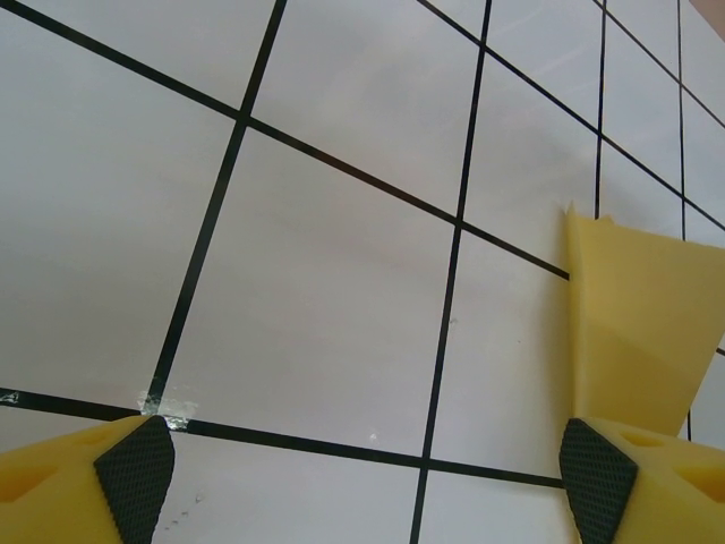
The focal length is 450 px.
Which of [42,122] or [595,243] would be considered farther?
[595,243]

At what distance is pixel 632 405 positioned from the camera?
0.226 m

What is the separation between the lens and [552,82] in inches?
9.98

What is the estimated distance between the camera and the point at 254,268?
0.480 feet

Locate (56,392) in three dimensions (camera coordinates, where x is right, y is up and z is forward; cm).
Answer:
(-7.8, -3.0, 11.4)

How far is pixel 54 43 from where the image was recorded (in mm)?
127

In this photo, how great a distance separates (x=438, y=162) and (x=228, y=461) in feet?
0.471

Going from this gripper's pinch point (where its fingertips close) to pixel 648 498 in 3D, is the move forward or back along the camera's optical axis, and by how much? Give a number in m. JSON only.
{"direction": "back", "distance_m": 0.027}

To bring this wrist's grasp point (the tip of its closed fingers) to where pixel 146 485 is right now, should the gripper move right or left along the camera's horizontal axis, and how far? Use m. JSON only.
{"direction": "left", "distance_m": 0.042}

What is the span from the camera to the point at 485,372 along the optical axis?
191mm

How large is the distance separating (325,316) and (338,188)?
4.8cm

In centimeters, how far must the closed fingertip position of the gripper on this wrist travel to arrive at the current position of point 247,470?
6.0

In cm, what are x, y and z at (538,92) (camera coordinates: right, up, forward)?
(9.8, 10.0, 24.5)

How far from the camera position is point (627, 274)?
24.2cm

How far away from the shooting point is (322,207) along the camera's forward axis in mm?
163

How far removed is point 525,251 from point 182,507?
0.177 m

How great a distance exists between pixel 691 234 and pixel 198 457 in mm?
345

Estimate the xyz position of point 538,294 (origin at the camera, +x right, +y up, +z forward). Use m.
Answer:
(0.087, -0.009, 0.218)

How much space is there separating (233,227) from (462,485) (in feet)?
0.430

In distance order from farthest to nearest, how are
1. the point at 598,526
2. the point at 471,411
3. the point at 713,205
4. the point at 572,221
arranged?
the point at 713,205 > the point at 572,221 > the point at 471,411 > the point at 598,526

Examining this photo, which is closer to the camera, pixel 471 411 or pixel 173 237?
pixel 173 237

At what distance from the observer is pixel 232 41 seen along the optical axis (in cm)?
15.6

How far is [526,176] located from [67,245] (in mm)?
200

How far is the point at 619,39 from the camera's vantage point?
0.996ft

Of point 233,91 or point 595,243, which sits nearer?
point 233,91

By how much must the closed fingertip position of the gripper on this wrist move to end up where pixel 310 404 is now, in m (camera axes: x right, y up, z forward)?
(-0.018, -0.009, 0.055)

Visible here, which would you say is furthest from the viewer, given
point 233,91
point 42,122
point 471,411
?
point 471,411
